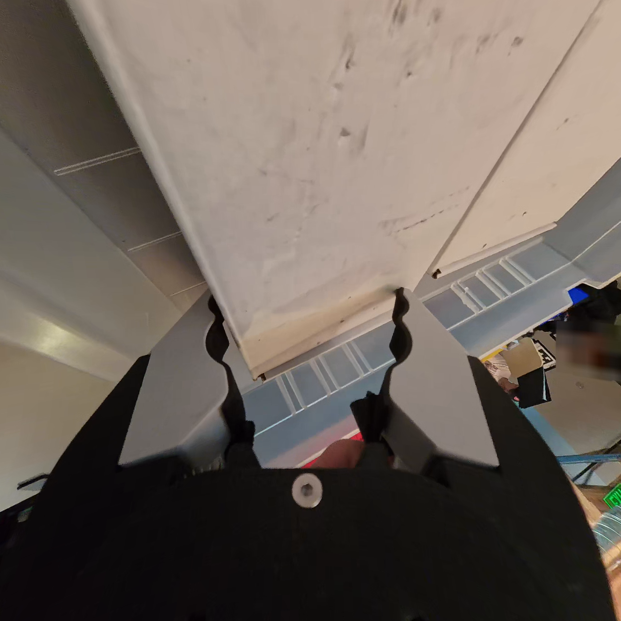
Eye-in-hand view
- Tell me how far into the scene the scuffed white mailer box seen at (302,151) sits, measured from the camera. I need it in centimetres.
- 5.5cm
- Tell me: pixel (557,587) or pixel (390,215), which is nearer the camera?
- Pixel (557,587)
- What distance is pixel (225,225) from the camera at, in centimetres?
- 6.1cm
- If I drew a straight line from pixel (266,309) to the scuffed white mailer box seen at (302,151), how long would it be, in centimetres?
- 5.3cm
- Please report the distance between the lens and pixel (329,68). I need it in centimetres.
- 4.5cm
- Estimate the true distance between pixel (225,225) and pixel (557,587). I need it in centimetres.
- 8.9cm
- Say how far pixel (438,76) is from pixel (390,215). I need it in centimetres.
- 3.5cm
